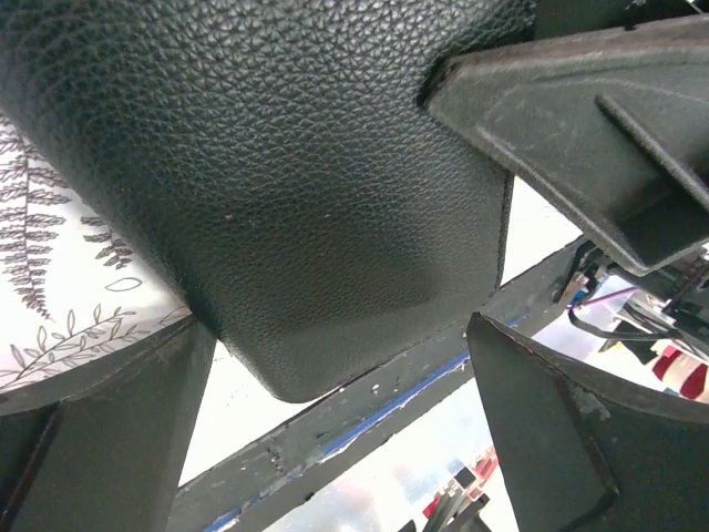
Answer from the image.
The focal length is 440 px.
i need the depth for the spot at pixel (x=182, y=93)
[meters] 0.079 m.
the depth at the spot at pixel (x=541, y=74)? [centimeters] 8.4 cm.
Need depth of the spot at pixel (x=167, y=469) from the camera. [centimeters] 11.1 cm.
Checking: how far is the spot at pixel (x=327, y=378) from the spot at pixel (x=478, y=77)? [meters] 0.117 m.
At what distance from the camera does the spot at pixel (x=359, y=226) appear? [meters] 0.122 m.
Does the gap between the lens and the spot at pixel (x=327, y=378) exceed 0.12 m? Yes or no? Yes.
